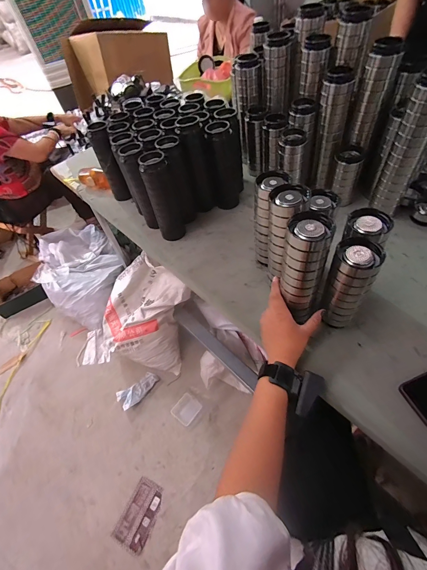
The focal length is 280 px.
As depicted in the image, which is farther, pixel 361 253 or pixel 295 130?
pixel 295 130

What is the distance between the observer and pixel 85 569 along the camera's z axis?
2.883 feet

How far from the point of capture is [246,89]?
73.0cm

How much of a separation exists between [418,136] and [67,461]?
1447 millimetres

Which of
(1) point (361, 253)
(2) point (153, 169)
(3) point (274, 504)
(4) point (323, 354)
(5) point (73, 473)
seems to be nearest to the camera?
(3) point (274, 504)

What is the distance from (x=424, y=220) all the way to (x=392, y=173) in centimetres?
14.1

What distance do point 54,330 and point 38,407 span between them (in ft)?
1.239

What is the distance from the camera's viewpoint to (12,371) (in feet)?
4.406

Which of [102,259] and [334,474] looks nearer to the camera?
[334,474]

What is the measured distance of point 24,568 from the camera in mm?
903

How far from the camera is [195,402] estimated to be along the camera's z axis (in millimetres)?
1137

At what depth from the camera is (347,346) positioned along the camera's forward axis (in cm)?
49.5

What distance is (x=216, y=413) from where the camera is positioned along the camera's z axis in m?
1.109

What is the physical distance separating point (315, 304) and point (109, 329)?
95.1 centimetres

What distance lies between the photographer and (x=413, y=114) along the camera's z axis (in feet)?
1.655

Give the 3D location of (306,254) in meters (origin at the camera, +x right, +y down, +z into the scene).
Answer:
(0.132, -0.044, 0.401)

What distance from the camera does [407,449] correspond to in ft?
1.290

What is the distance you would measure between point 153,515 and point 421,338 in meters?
0.987

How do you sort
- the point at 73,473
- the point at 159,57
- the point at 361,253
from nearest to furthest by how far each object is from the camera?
1. the point at 361,253
2. the point at 73,473
3. the point at 159,57

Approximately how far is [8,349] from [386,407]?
163.4cm

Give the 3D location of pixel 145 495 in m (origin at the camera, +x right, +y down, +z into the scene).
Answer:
(-0.236, 0.729, 0.975)

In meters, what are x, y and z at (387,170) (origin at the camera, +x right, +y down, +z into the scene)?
(0.370, -0.244, 0.597)

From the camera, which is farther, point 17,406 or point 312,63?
point 17,406
